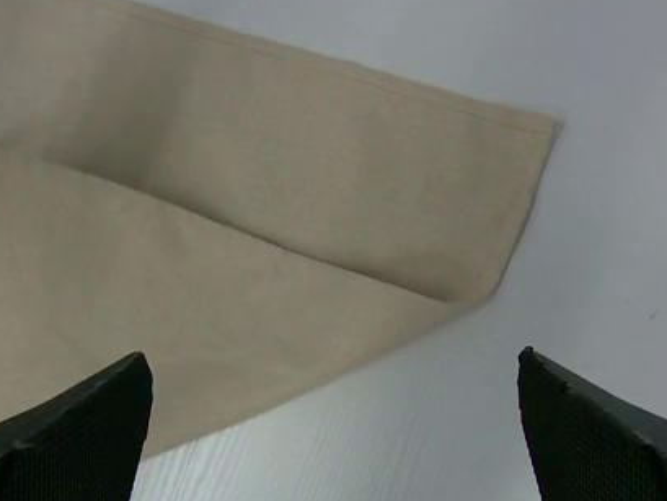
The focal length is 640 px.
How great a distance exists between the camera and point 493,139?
1.287 feet

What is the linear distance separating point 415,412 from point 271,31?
0.882ft

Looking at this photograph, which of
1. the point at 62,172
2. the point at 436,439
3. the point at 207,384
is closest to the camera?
the point at 436,439

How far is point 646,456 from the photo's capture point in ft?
0.278

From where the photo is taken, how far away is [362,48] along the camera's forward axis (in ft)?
1.390

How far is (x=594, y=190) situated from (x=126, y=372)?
319 millimetres

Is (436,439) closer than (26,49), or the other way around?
(436,439)

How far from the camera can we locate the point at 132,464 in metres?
0.133

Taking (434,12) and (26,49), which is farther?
(26,49)

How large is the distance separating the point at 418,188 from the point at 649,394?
176 millimetres

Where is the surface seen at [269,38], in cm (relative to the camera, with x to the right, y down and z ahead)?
(-4.3, -14.4, 43.9)

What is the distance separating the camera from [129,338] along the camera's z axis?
41.3 cm

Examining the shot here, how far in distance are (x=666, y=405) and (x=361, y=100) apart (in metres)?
0.255

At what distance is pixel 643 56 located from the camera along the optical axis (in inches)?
15.20

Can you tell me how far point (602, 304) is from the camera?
0.360 meters

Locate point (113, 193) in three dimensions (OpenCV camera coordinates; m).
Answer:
(-0.150, -0.039, 0.437)

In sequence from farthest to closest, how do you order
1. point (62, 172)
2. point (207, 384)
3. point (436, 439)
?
point (62, 172) → point (207, 384) → point (436, 439)

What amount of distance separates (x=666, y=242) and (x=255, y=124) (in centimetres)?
26.2

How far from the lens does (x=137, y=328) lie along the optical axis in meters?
0.413

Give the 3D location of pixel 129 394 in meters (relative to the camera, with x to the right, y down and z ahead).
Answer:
(-0.042, 0.029, 0.130)

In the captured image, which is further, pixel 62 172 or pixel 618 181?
pixel 62 172

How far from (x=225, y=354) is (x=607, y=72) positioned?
0.291 metres

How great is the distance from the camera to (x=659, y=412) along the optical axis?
34.2 cm
